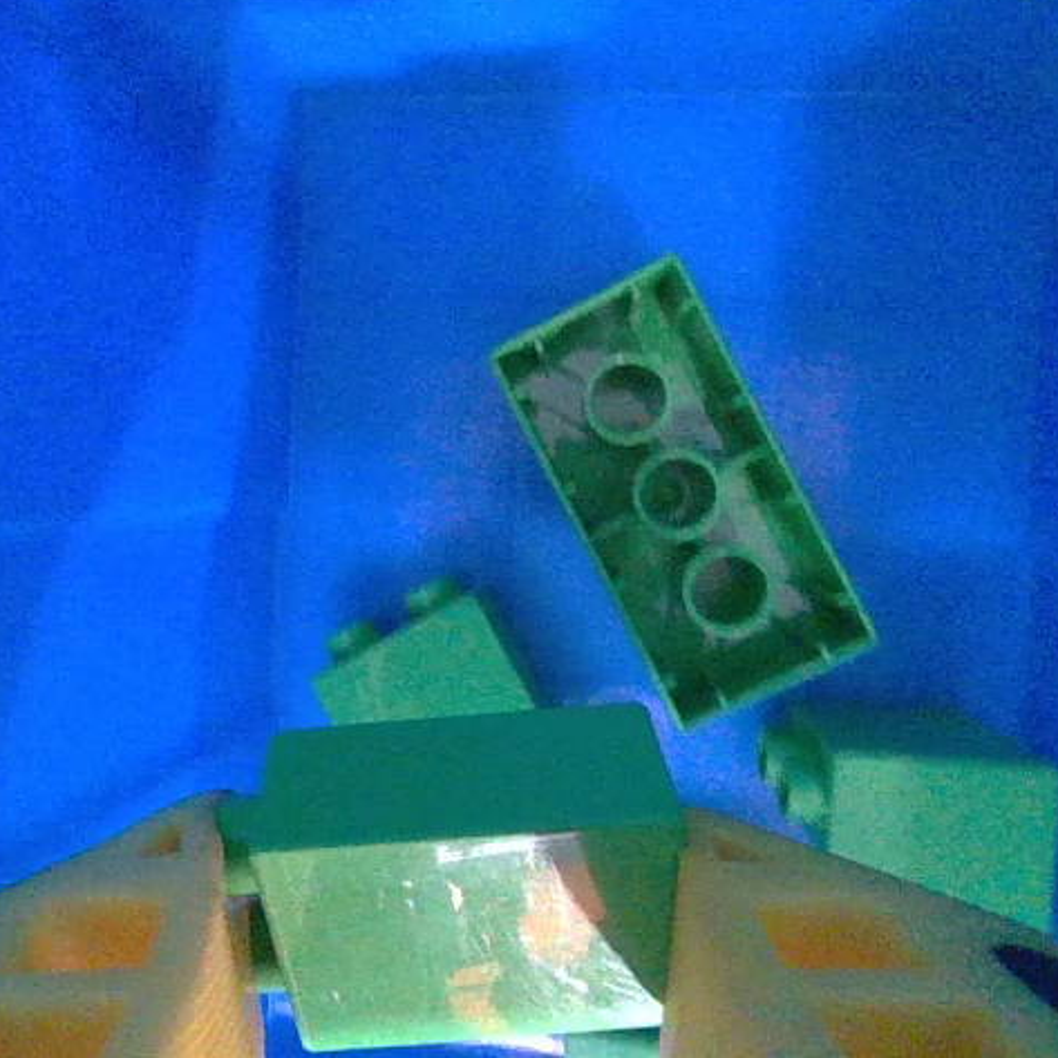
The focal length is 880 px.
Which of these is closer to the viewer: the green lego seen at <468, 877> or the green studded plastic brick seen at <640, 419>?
the green lego
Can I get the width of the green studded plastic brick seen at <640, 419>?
1.3 inches
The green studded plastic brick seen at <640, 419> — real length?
2.6 inches
